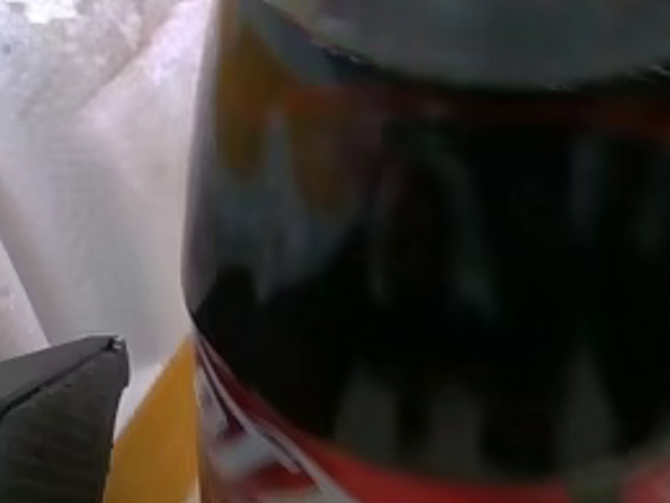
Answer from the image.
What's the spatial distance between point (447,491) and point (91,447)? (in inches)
1.4 in

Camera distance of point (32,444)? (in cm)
8.2 cm

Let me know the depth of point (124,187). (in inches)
5.3 in

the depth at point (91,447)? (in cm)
9.5 cm

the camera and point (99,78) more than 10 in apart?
No

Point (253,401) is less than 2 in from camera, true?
No

